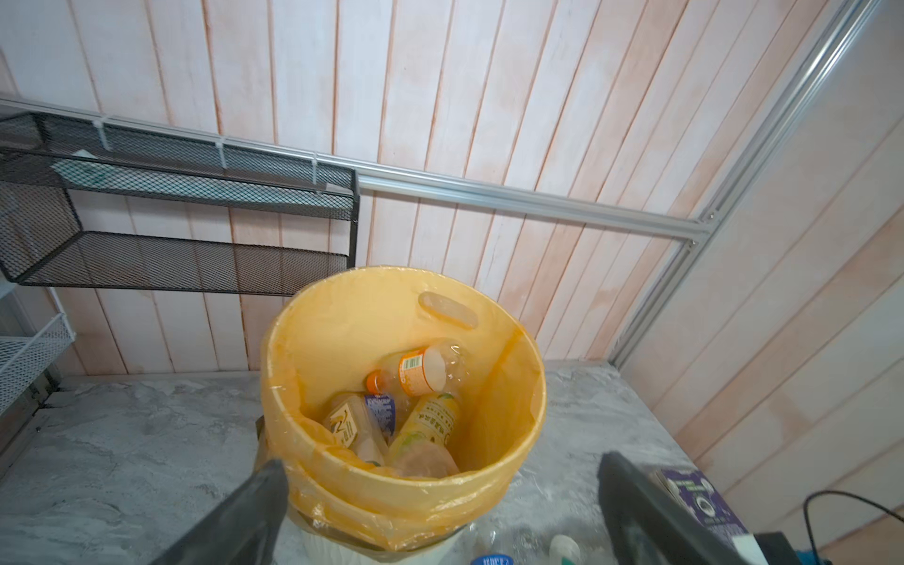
> Give the distance from the end effector fingertips to the bin at [353, 318]. A rough figure will do. Tell me briefly.
Around 13 in, I'd say.
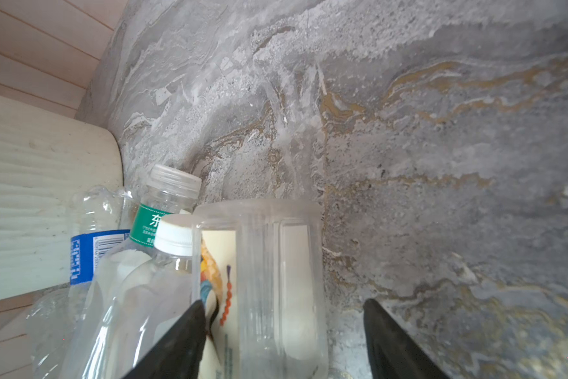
> Give the distance from the end effector fingertips to the bottle at [174, 188]. A rough figure will do. Tell me briefly.
Around 5 in, I'd say.
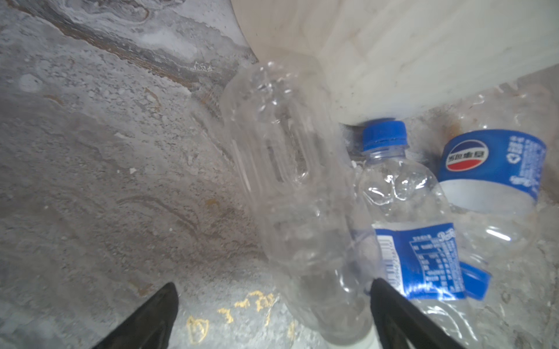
> Give the distance from the end effector fingertips to the blue-capped bottle at [399, 187]. A rough figure will do. Tell me briefly.
Around 4 in, I'd say.
